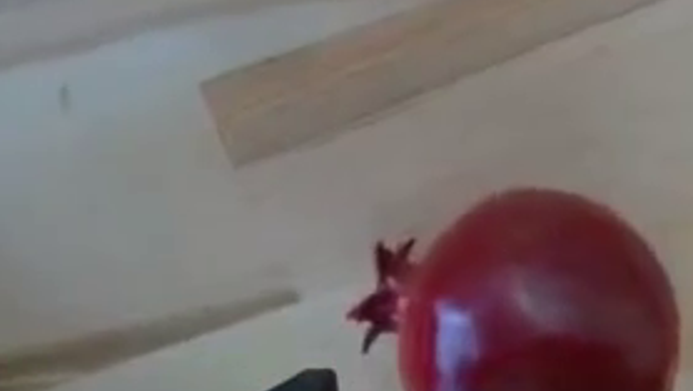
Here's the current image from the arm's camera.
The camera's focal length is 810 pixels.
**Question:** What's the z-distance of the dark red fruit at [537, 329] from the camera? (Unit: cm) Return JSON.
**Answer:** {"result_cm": 11.4}

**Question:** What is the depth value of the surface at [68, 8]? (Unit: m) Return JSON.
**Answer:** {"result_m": 0.142}

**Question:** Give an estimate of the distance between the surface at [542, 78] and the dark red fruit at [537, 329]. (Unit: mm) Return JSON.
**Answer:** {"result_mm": 49}

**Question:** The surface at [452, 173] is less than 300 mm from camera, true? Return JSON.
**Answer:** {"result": true}

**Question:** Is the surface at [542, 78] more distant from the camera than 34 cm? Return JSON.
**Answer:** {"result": false}

